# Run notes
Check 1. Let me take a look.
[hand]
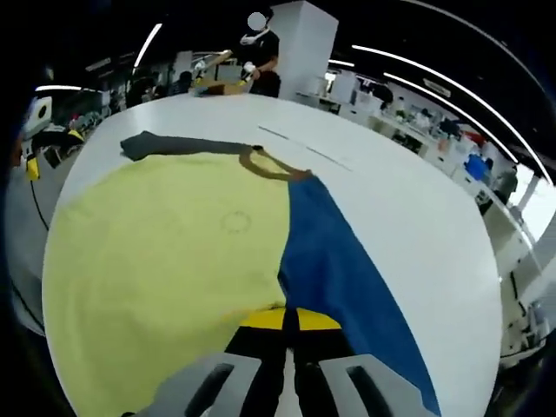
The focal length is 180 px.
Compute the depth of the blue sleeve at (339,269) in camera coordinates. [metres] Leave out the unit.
0.168
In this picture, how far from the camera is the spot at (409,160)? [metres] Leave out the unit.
0.554
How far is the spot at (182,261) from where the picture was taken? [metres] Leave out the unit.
0.146
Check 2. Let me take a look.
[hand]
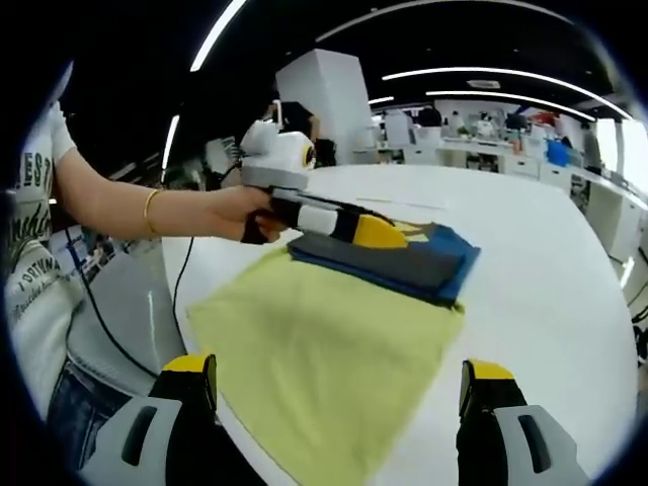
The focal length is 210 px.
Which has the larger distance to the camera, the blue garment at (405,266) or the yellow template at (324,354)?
blue garment
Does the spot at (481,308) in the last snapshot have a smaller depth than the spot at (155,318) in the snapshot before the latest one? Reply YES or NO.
NO
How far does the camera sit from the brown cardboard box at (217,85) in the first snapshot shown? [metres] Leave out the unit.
0.939
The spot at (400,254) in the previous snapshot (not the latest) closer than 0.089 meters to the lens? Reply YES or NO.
NO
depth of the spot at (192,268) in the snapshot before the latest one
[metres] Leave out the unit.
0.143
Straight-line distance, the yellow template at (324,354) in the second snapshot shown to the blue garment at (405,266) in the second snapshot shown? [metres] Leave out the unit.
0.167
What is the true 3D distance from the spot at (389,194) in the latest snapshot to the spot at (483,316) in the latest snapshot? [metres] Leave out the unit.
0.506
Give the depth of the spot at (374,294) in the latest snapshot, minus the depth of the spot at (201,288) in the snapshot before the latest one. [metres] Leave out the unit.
0.138
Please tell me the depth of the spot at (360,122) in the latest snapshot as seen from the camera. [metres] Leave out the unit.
2.838
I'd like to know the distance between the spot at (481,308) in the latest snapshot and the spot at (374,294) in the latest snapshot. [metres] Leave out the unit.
0.138
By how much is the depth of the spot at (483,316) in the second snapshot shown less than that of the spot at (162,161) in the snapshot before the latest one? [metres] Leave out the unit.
0.070
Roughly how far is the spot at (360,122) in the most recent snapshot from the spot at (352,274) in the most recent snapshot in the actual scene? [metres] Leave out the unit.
3.347
